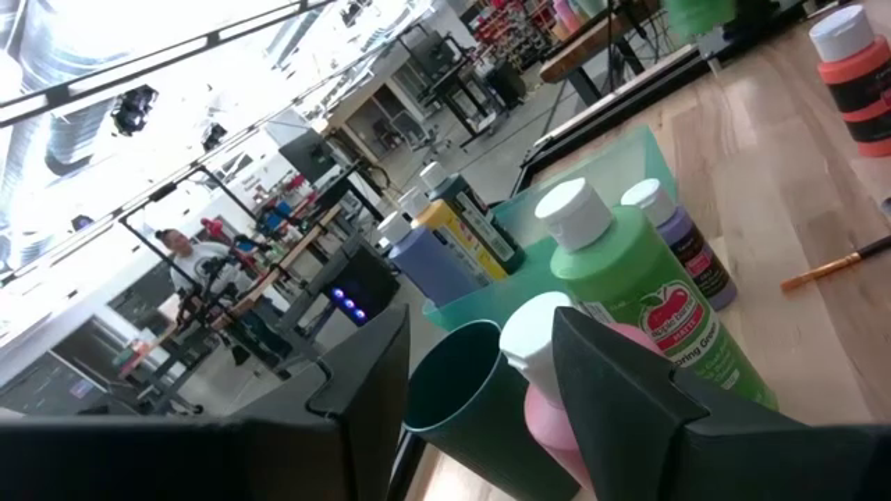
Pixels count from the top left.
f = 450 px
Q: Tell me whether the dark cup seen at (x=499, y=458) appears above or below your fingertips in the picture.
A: below
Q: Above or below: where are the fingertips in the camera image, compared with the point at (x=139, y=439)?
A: above
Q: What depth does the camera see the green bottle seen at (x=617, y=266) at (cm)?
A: about 18.6 centimeters
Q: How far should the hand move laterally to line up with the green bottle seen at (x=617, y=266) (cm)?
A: 5.9 centimeters to the right
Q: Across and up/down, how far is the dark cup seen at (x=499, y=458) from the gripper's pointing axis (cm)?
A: 1.7 centimeters to the right, 13.4 centimeters down
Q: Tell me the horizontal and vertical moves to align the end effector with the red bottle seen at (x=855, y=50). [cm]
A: 24.4 centimeters to the right, 8.0 centimeters up
